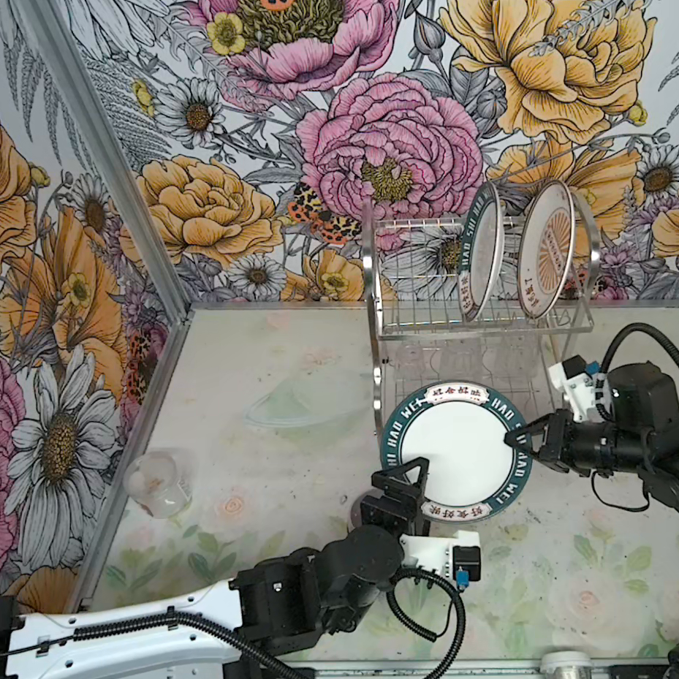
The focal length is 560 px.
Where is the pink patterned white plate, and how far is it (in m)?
(543, 270), 0.859 m
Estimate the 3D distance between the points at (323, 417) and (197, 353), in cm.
32.2
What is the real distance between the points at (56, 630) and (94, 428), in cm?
58.1
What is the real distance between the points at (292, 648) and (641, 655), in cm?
52.5
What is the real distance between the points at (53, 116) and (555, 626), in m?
1.09
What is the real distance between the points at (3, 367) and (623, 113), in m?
1.04
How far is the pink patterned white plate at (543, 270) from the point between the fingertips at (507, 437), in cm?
27.4
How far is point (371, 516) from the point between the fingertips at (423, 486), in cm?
10.4
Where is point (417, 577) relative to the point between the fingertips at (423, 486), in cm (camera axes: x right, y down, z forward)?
-0.6, 7.2, -11.6
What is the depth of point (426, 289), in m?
1.27
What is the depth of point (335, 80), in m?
0.92
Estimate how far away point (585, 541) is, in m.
0.90
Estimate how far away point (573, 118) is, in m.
0.97
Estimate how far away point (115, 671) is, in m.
0.47
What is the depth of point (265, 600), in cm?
53.4
